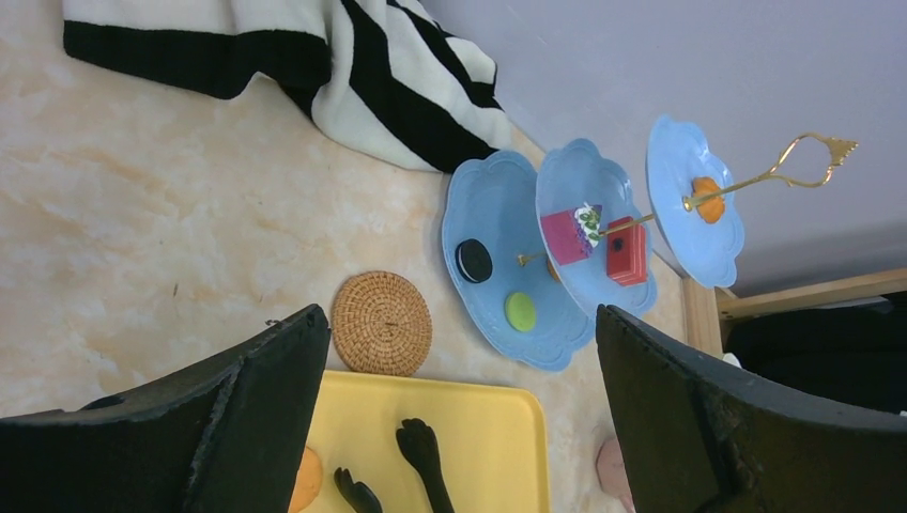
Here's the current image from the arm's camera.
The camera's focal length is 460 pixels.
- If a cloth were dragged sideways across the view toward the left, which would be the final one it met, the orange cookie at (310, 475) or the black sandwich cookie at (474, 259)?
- the orange cookie
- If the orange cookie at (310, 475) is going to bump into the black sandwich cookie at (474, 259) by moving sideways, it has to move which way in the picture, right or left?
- right
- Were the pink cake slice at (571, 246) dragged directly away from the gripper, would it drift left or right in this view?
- right
